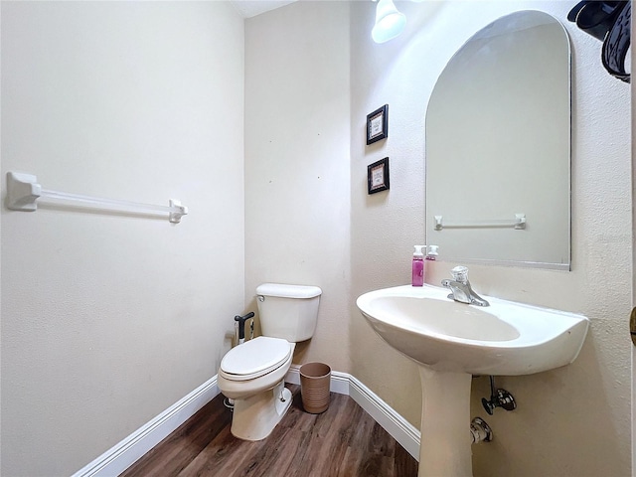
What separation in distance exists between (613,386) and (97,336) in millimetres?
1604

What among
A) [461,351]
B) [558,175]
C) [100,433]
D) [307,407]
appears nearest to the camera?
[461,351]

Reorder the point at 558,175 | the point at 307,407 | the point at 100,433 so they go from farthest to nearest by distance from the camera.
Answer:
1. the point at 307,407
2. the point at 100,433
3. the point at 558,175

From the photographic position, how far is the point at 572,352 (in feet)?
2.03

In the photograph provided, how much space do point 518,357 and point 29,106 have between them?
1536mm

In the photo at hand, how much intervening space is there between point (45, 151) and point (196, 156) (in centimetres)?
63

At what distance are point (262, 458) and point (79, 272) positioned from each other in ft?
3.52

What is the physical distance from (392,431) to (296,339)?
0.66 metres

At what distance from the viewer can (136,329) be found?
109 centimetres

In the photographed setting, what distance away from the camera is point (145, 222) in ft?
3.74

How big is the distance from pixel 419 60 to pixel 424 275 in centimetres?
97

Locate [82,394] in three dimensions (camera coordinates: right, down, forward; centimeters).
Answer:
(-87, 58, 92)

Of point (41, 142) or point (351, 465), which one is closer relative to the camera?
point (41, 142)

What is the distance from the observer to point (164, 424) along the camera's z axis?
3.93 feet

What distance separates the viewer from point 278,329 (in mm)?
1512

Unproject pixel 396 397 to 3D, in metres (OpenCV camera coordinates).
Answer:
(0.38, 0.77, 1.20)

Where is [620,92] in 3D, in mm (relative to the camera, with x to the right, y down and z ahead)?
(718, -345, 588)

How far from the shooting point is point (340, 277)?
1535 millimetres

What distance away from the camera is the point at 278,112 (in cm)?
166

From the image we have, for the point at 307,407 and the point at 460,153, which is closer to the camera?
the point at 460,153

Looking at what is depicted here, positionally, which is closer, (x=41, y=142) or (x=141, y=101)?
(x=41, y=142)

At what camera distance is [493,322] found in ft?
2.41

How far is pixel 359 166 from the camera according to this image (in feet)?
4.76
